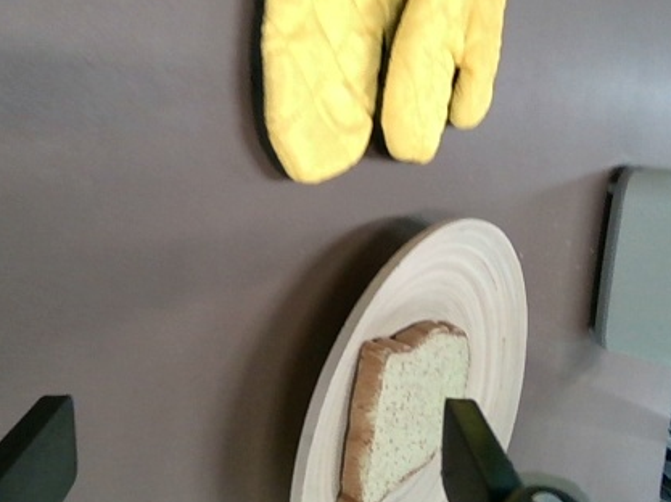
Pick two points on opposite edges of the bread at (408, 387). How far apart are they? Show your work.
Physical size ≈ 11.5 cm
Endpoints: (390, 491), (420, 323)
Size in the image = sqrt((420 - 390)^2 + (491 - 323)^2) = 171 px
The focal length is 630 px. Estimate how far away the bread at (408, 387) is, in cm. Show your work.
Depth = focal length * physical size / size in the image = 630 * 11.5 / 171 = 42.4 cm
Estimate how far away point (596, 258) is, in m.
0.81
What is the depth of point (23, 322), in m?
0.26
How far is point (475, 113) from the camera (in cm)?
47.2
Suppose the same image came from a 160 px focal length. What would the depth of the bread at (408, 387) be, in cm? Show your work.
Depth = focal length * physical size / size in the image = 160 * 11.5 / 171 = 10.8 cm
